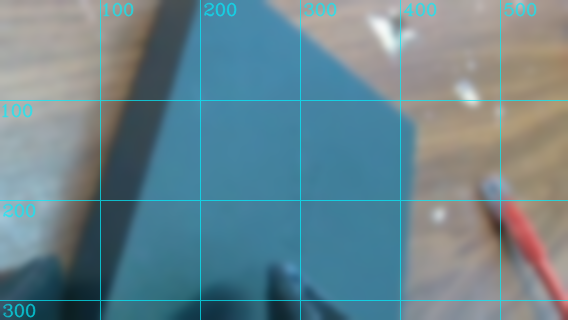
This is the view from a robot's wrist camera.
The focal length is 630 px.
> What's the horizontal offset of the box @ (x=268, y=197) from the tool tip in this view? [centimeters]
2.7 cm right
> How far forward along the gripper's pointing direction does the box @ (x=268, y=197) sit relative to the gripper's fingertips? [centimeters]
2.6 cm
